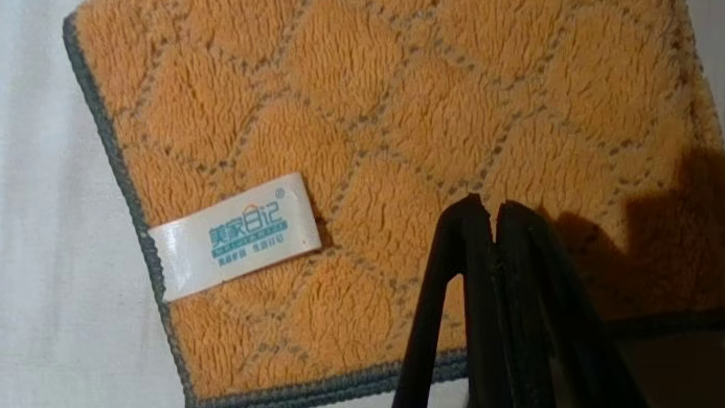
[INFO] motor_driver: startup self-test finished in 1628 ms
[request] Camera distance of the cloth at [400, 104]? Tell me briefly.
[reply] In camera coordinates, the cloth at [400, 104] has a depth of 0.182 metres.
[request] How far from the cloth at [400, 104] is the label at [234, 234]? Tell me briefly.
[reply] The 3D distance between the label at [234, 234] and the cloth at [400, 104] comes to 0.059 metres.
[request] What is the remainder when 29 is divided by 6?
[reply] The remainder is 5, because 6 times 4 is 24.
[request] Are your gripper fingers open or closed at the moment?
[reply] My gripper looks closed, with the fingertips nearly touching.
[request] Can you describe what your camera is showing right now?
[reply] I see an orange textured cloth with a dark grey edge and a white tag lying on a white surface, with my black gripper fingers in front of it.
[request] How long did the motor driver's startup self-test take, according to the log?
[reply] 1628 ms
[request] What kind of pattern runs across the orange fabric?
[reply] It has a diamond-like lattice pattern made of small dotted indentations.
